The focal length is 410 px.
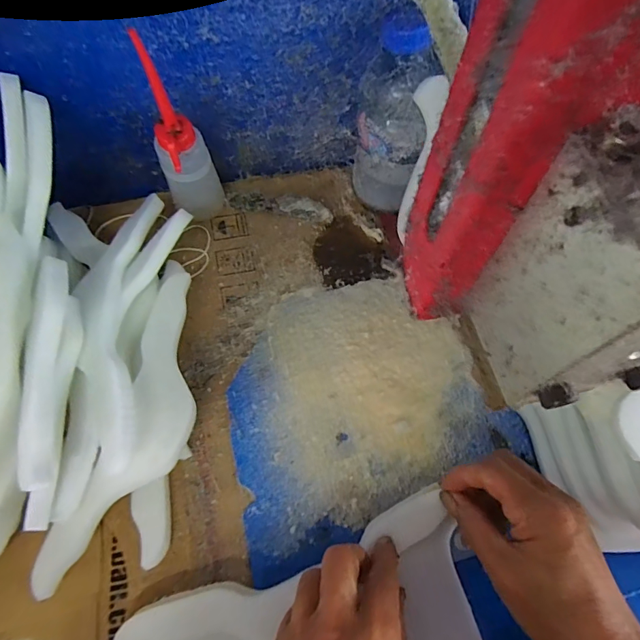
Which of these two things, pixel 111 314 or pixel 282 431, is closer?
pixel 111 314

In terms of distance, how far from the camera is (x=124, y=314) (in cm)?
33.4

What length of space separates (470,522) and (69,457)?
286mm

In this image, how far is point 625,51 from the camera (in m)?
0.060

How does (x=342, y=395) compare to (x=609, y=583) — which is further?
(x=342, y=395)

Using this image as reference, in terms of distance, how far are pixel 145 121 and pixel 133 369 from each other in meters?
0.225

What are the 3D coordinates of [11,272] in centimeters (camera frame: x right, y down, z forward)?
(-22.4, -3.4, 30.1)

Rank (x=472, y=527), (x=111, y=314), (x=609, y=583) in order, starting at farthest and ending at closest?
(x=111, y=314)
(x=472, y=527)
(x=609, y=583)

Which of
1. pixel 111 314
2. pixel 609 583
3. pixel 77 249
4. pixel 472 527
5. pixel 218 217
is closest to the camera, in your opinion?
pixel 609 583

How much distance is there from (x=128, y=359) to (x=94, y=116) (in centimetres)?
22.4

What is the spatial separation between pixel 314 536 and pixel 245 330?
7.43 inches

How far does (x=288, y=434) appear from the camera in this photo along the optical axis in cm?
35.6

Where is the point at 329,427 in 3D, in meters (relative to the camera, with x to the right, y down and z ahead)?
(0.009, 0.093, 0.359)

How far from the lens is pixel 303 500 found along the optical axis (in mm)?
339

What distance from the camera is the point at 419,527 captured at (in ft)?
1.042

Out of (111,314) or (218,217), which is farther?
(218,217)

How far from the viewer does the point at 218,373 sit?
1.247 ft

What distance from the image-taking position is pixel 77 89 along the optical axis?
0.350m

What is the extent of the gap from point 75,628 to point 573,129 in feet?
1.364

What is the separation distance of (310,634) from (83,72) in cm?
43.9

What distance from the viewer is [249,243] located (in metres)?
0.440

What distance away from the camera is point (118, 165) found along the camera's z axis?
43.6 centimetres

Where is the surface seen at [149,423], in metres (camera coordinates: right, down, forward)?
(-0.126, 0.076, 0.306)
